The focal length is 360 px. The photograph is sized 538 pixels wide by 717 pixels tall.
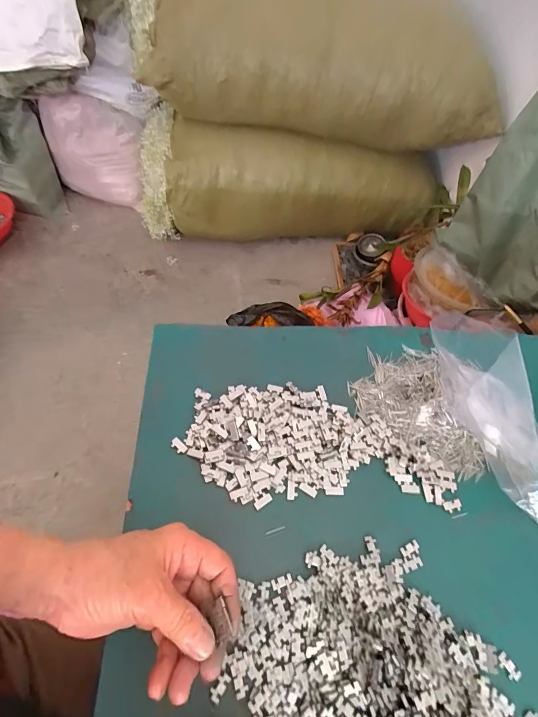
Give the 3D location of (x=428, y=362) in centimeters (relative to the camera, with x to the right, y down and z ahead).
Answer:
(19.0, 0.4, 43.3)

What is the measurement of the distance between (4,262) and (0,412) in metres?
0.64

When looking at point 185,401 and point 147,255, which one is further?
point 147,255

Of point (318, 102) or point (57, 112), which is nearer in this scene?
point (318, 102)

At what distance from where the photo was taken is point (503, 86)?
37.59 inches

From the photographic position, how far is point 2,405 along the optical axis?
3.602 ft

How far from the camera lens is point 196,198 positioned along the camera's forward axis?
1.27 m

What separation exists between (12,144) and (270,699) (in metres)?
1.93

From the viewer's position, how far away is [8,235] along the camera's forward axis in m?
1.44

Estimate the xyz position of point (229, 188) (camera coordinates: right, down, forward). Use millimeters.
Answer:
(-145, -623, 1328)

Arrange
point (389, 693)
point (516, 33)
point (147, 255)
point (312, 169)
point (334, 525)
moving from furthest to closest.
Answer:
point (147, 255) → point (312, 169) → point (516, 33) → point (334, 525) → point (389, 693)

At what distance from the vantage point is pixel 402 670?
0.27 m

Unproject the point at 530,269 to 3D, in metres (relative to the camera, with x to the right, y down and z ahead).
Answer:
(0.610, -0.208, 0.848)

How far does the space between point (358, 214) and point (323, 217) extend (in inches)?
5.18

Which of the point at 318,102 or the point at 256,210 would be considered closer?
the point at 318,102

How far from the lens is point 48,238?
148.1 centimetres

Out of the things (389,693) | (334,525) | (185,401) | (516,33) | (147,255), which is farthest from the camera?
(147,255)

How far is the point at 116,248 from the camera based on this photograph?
1.44 meters

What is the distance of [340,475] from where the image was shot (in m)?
0.36

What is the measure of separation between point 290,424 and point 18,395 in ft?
3.57

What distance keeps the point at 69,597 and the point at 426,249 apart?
109.1 centimetres

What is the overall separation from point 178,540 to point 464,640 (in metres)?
0.24

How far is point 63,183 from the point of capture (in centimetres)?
170.7
